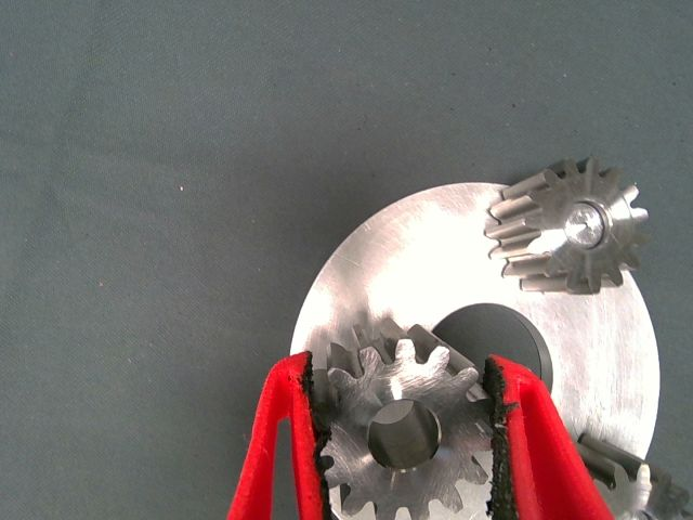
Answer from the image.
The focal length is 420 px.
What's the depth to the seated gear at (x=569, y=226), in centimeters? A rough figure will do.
12 centimeters
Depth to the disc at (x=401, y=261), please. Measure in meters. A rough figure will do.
0.14 meters
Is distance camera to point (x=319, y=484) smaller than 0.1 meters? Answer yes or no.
yes
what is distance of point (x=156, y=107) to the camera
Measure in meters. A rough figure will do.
0.14 meters
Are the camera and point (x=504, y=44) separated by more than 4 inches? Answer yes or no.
yes
